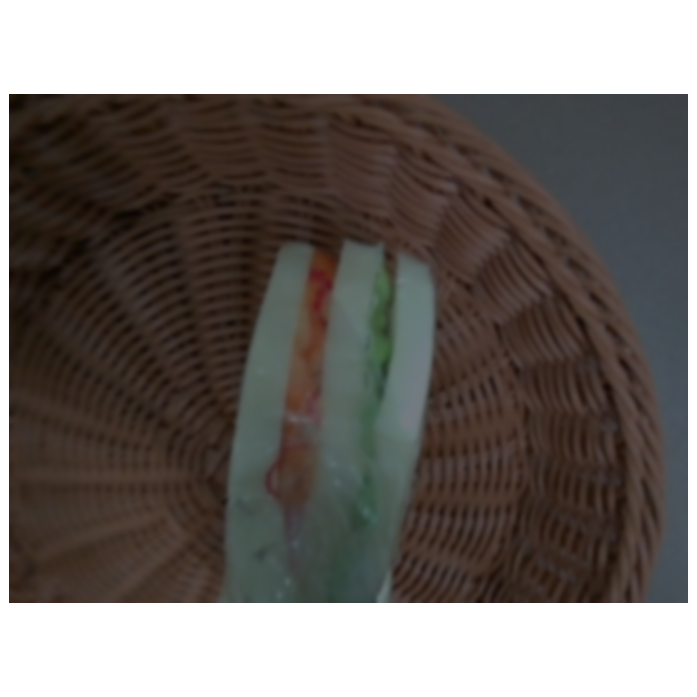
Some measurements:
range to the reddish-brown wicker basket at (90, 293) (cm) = 23
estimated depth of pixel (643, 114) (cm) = 22
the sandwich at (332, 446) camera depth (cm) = 14
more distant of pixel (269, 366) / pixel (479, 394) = pixel (479, 394)
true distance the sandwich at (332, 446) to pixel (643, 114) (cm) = 18
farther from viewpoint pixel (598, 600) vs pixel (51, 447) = pixel (51, 447)
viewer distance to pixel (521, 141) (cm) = 22
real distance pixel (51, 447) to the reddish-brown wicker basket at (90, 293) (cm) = 6
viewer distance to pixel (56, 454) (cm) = 24
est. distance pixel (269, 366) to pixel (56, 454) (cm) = 14
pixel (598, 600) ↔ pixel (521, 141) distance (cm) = 17
